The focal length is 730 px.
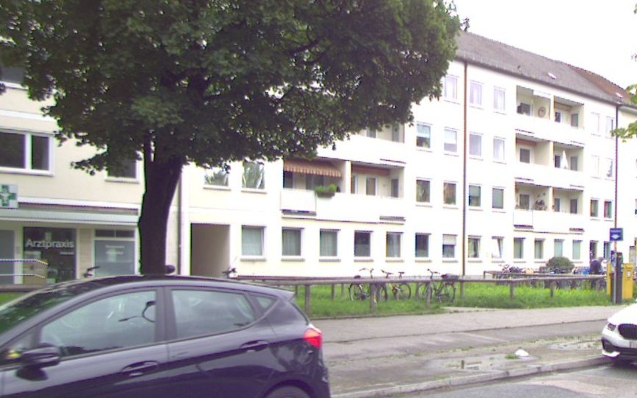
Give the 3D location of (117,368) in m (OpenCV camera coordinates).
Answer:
(-1.33, 1.08, 4.88)

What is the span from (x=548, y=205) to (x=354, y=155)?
17.3 metres

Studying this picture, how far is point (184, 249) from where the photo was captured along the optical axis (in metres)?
30.9

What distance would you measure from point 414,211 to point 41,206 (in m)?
19.4

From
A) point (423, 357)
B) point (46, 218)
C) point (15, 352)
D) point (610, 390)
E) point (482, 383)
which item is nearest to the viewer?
point (15, 352)

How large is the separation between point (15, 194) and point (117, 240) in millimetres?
4199

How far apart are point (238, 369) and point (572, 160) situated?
49458 millimetres

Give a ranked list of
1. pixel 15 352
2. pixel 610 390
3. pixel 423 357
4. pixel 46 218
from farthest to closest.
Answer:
pixel 46 218 > pixel 423 357 > pixel 610 390 > pixel 15 352

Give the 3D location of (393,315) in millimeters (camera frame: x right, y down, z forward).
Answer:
(1781, 2628, 16975)

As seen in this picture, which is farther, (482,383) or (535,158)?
(535,158)

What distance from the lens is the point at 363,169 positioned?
3865 cm

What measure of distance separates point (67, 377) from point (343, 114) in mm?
15361

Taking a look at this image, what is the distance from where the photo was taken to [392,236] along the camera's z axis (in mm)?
39689

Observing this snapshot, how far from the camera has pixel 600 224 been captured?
50935 millimetres

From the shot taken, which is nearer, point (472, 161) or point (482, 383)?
point (482, 383)

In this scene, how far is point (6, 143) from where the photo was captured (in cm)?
3067

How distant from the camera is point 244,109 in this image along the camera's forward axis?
14508 mm

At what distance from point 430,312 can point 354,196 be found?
62.1ft

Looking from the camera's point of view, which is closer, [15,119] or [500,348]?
[500,348]

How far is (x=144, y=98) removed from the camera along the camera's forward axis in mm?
11442

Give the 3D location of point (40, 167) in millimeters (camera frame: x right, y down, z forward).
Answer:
(-10070, -1048, 27705)

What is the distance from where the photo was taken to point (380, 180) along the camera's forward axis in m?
39.7

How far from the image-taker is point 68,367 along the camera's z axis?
15.6ft
